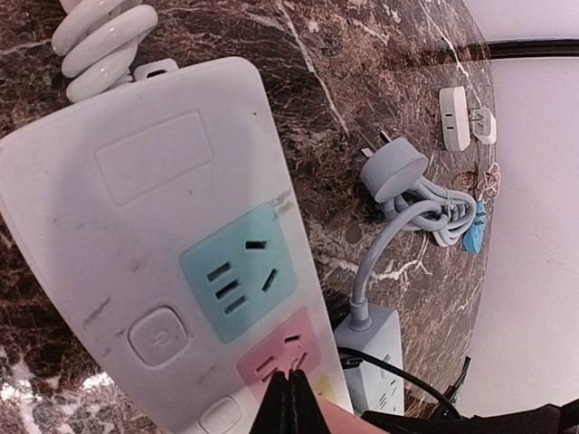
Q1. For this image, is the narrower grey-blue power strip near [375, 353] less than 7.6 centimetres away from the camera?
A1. no

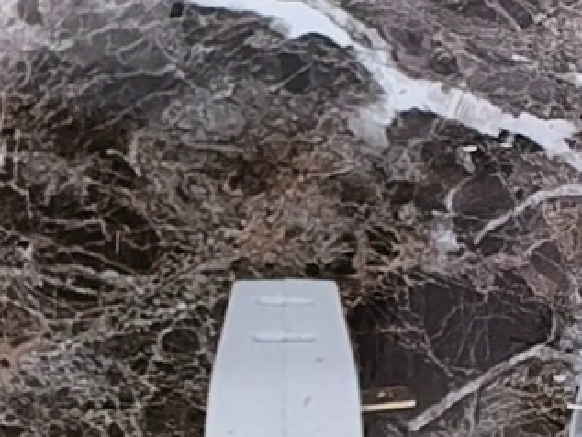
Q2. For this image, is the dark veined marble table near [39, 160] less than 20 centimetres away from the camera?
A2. yes

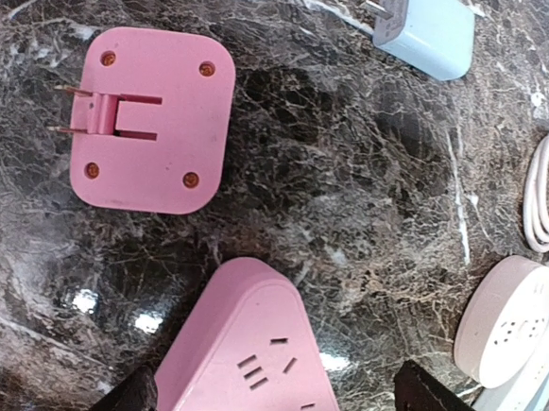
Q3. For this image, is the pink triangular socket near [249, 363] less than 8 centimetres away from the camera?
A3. no

